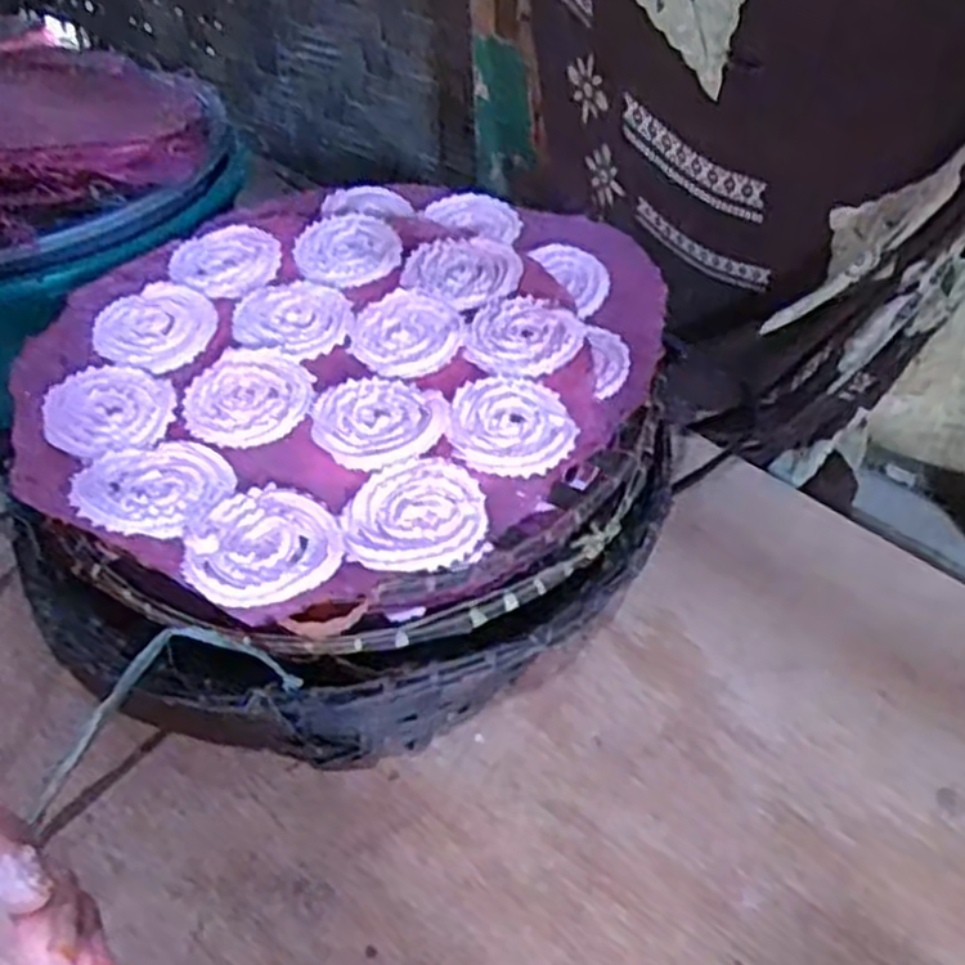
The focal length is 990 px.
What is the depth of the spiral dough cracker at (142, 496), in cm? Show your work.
Edges: (71, 505), (236, 475)
Real span ≈ 9.2 cm
Span in pixels = sqrt((236 - 71)^2 + (505 - 475)^2) = 168 px
Distance = focal length * real span / span in pixels = 990 * 9.2 / 168 = 54.2 cm
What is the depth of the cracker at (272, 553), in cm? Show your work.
Edges: (184, 546), (344, 546)
Real span ≈ 8.3 cm
Span in pixels = 344 - 184 = 160 px
Distance = focal length * real span / span in pixels = 990 * 8.3 / 160 = 51.4 cm
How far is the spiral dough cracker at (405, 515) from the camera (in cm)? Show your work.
Edges: (340, 517), (488, 517)
Real span ≈ 8.0 cm
Span in pixels = 488 - 340 = 148 px
Distance = focal length * real span / span in pixels = 990 * 8.0 / 148 = 53.5 cm
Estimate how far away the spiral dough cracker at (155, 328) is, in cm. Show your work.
Edges: (92, 329), (216, 328)
Real span ≈ 8.1 cm
Span in pixels = sqrt((216 - 92)^2 + (329 - 328)^2) = 124 px
Distance = focal length * real span / span in pixels = 990 * 8.1 / 124 = 64.7 cm
